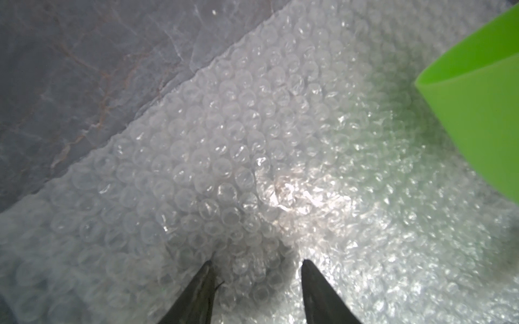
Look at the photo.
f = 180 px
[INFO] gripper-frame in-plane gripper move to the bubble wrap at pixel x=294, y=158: right by 2.1 cm; up by 4.4 cm
